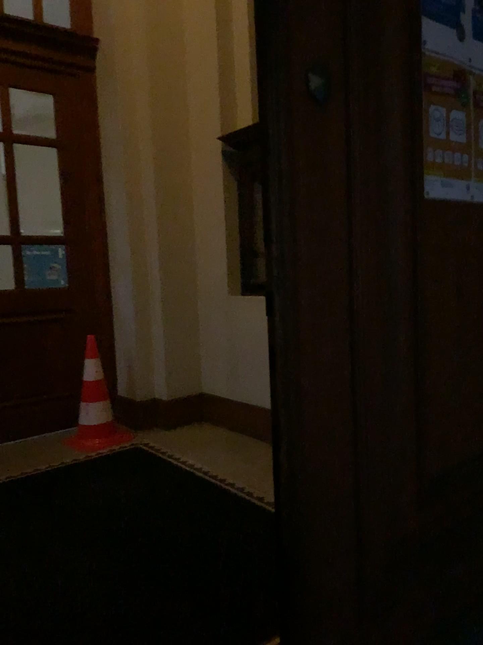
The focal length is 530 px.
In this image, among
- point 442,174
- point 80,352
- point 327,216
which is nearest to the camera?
point 327,216

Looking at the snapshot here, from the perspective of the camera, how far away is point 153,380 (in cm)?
399

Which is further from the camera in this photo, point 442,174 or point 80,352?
point 80,352

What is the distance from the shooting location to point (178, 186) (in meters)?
3.91

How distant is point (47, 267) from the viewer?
3.87 metres

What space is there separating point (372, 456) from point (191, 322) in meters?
3.04

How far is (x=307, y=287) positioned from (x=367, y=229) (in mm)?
202

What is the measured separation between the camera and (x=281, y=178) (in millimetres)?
849

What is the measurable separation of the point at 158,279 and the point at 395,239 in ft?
9.80

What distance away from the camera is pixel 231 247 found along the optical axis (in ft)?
12.4

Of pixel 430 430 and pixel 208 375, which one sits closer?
pixel 430 430

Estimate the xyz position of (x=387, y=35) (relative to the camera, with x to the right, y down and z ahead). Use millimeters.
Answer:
(285, -542, 1031)

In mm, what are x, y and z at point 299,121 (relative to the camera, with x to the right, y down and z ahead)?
(98, -324, 888)

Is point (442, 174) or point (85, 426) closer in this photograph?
point (442, 174)

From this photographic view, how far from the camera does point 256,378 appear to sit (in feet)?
11.8

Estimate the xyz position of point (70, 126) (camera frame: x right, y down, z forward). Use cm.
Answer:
(-125, -140, 393)

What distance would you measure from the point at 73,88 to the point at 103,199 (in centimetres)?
82

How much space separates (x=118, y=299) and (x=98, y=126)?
51.7 inches

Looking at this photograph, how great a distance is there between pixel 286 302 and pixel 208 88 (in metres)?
3.33

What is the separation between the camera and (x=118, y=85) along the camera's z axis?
12.5 ft

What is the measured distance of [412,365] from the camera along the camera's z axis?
110cm

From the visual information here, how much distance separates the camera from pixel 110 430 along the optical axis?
3.75 meters

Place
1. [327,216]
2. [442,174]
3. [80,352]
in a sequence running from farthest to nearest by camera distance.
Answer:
[80,352] > [442,174] > [327,216]
